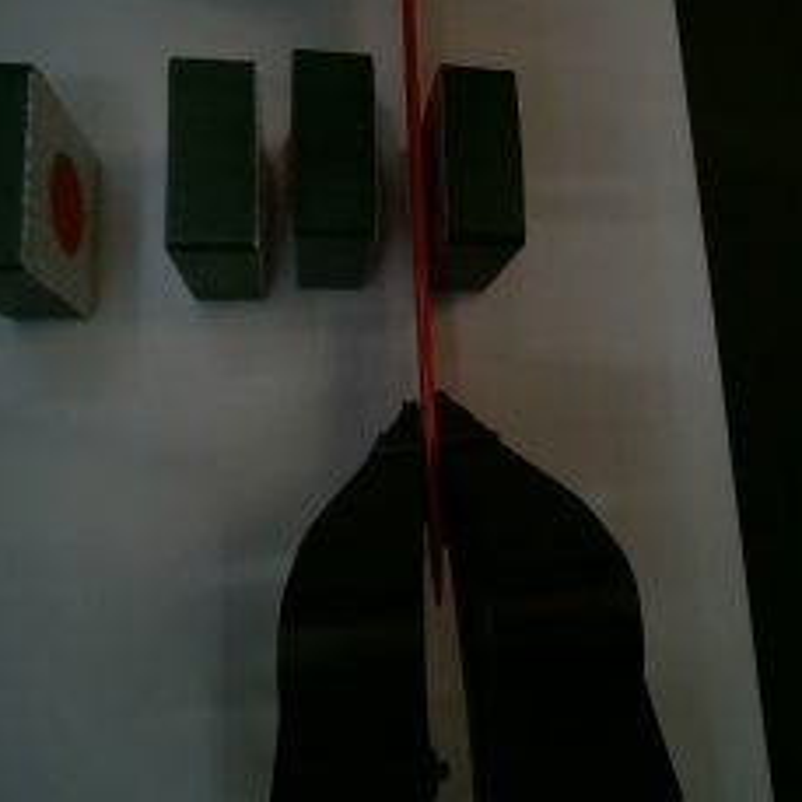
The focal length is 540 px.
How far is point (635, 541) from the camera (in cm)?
15.3
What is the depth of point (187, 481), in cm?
13.8
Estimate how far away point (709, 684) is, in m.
0.15
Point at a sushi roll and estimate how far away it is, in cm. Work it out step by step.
Location: (330, 173)
Edges: (292, 169), (372, 169)
Span in the image = 372 - 292 = 80 px
True span ≈ 1.7 cm
Distance from the camera = focal length * true span / span in the image = 540 * 1.7 / 80 = 11.5 cm
